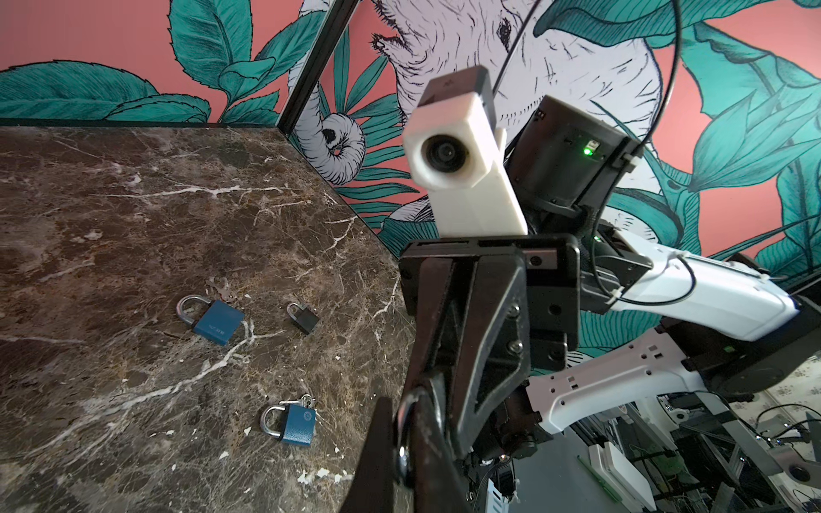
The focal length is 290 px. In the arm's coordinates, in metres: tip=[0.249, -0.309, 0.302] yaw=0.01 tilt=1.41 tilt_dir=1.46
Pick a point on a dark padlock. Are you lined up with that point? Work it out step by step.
Dark padlock: at (300, 314)
Where the gripper would land if it went straight down: (399, 413)
Gap right in the picture ≈ 0.029 m (measured in the arm's xy plane; from this camera angle, the point appears left of the landing spot)
Gap up in the picture ≈ 0.246 m
Picture right, in the arm's axes = (cos(yaw), sin(yaw)) = (cos(0.01), sin(0.01)) = (1.000, 0.010)
Picture up, in the arm's axes = (-sin(yaw), cos(yaw)) = (-0.010, 1.000)
Move = gap right * picture right + gap up * picture up = 0.029 * (1.000, 0.010) + 0.246 * (-0.010, 1.000) = (0.027, 0.246) m
New position = tip + move = (0.249, -0.309) + (0.027, 0.246) = (0.276, -0.063) m
Distance to move = sqrt(0.027^2 + 0.246^2) = 0.247 m
Lined up (within 0.02 m)? 0.247 >= 0.02, so no
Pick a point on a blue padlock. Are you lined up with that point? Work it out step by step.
Blue padlock: at (220, 319)
Where the gripper would land if it went straight down: (399, 413)
Gap right in the picture ≈ -0.063 m
Gap up in the picture ≈ 0.188 m
Picture right, in the arm's axes = (cos(yaw), sin(yaw)) = (cos(0.01), sin(0.01)) = (1.000, 0.010)
Picture up, in the arm's axes = (-sin(yaw), cos(yaw)) = (-0.010, 1.000)
Move = gap right * picture right + gap up * picture up = -0.063 * (1.000, 0.010) + 0.188 * (-0.010, 1.000) = (-0.065, 0.187) m
New position = tip + move = (0.249, -0.309) + (-0.065, 0.187) = (0.184, -0.122) m
Distance to move = sqrt((-0.065)^2 + 0.187^2) = 0.198 m
Lined up (within 0.02 m)? 0.198 >= 0.02, so no
